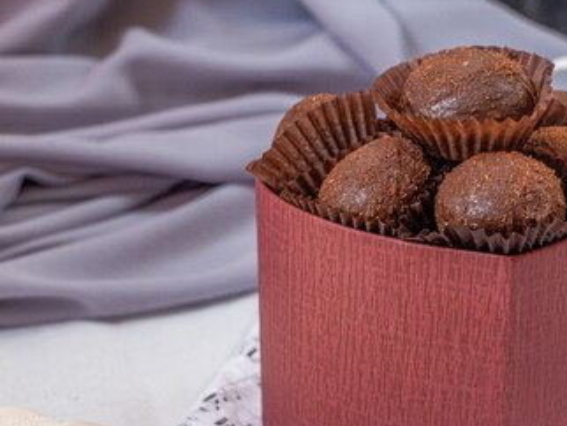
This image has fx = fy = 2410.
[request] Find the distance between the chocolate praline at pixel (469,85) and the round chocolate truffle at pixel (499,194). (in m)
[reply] about 0.04 m
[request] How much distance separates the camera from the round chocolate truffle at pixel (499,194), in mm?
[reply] about 726 mm
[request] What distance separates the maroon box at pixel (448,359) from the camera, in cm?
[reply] about 74 cm
